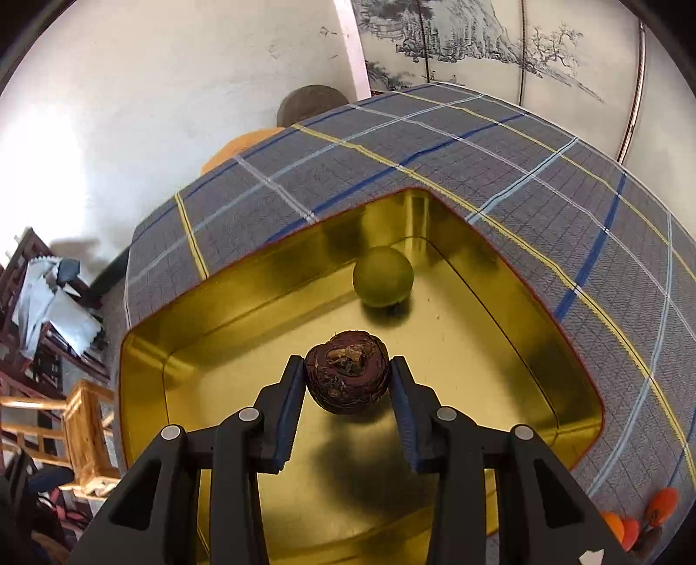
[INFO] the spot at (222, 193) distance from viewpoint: 29.6cm.
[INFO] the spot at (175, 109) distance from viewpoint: 93.1cm.
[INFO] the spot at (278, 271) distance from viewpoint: 17.0cm.
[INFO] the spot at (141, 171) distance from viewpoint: 104.5cm.
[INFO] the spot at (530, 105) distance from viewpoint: 61.1cm.
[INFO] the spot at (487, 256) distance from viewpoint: 12.7cm.
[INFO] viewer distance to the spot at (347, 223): 16.1cm.
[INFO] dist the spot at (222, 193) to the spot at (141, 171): 137.4cm.
